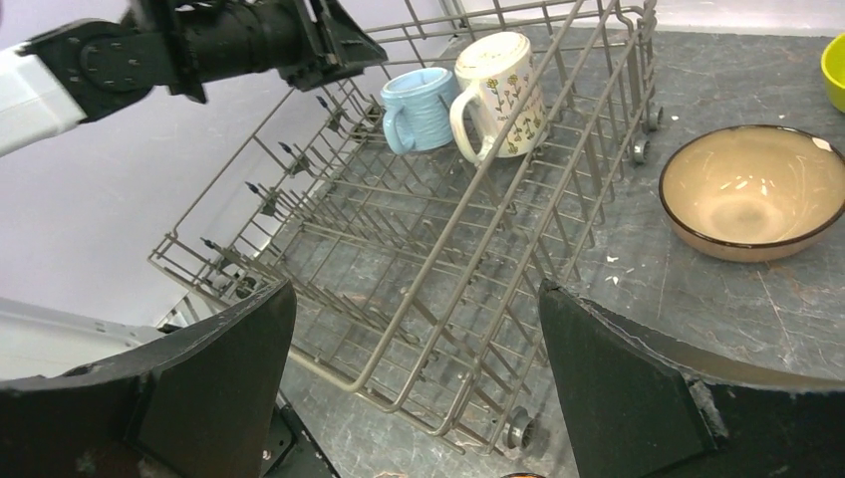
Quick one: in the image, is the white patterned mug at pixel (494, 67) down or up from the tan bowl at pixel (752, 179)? Up.
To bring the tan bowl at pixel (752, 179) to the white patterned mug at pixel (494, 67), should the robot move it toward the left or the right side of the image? Left.
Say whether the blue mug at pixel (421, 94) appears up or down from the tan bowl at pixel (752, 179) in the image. Up.
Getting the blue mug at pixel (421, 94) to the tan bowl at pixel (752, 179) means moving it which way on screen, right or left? Right.
